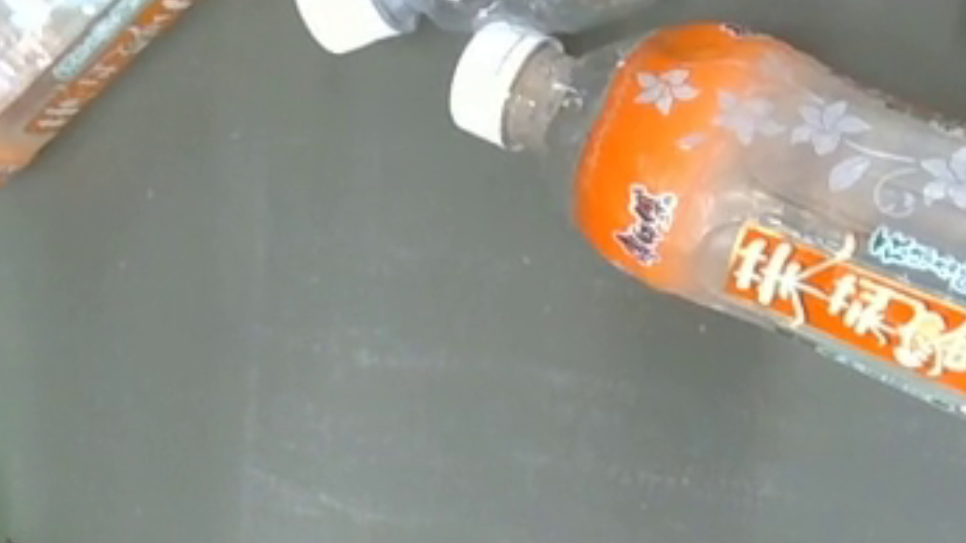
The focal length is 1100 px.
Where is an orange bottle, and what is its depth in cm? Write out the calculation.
Pixel: (905, 286)
Edge pixels: (855, 364), (957, 125)
Apparent span = sqrt((957 - 855)^2 + (364 - 125)^2) = 260 px
Actual span ≈ 5.5 cm
Depth = focal length * actual span / apparent span = 1100 * 5.5 / 260 = 23.3 cm
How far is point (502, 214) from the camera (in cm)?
32.6
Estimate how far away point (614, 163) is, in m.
0.255
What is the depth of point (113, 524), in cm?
40.2
